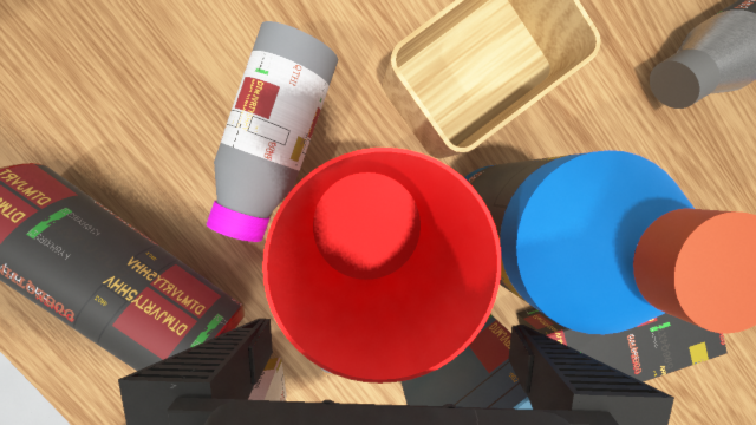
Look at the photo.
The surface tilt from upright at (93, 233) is 34 degrees.
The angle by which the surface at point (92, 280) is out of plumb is 70 degrees.
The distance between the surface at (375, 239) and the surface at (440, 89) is 10 centimetres.
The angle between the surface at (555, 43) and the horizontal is 90 degrees.
